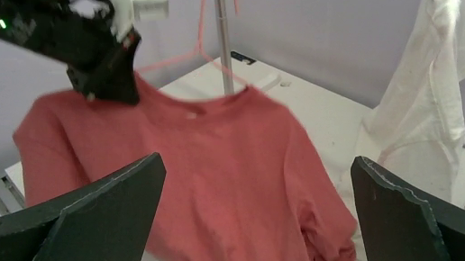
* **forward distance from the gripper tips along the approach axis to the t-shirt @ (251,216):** 16.0 cm
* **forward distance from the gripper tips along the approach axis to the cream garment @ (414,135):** 14.0 cm
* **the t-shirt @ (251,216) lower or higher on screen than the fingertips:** lower
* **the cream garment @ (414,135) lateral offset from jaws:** 15.2 cm to the right
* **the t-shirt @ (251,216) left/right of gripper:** left
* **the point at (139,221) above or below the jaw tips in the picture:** below
